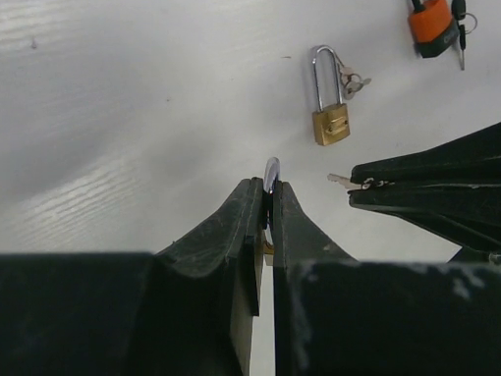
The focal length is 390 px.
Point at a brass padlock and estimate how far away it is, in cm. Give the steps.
Position in the image: (330, 121)
Opposite edges: (321, 46), (333, 142)
Size in pixels = √((333 - 321)² + (142 - 46)²) = 97 px
True size ≈ 7.2 cm
Depth = focal length × true size / size in pixels = 390 × 7.2 / 97 = 28.9 cm
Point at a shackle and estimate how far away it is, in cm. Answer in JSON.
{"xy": [319, 49], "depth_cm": 28.3}
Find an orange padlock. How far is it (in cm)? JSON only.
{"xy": [432, 25], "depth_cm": 33.9}
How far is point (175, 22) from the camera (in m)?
0.22
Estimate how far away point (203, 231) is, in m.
0.09
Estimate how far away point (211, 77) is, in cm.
23.6
